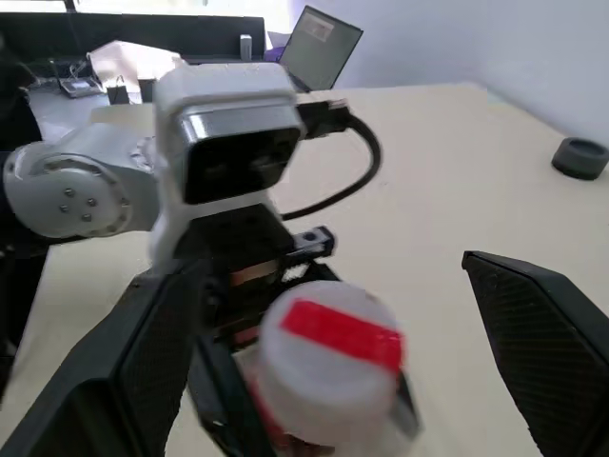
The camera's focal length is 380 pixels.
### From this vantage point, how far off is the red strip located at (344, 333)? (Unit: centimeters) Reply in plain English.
The red strip located at (344, 333) sits 10.0 centimeters from the camera.

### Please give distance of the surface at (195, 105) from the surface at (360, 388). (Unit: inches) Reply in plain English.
Going straight from the surface at (195, 105) to the surface at (360, 388) covers 3.6 inches.

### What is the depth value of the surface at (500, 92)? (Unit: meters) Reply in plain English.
The surface at (500, 92) sits 0.739 meters from the camera.

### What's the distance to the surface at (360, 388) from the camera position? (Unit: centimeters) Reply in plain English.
The surface at (360, 388) is at a depth of 9.3 centimeters.

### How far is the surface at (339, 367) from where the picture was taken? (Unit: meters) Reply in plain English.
The distance from the camera to the surface at (339, 367) is 0.095 meters.

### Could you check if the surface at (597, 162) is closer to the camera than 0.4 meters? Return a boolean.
False

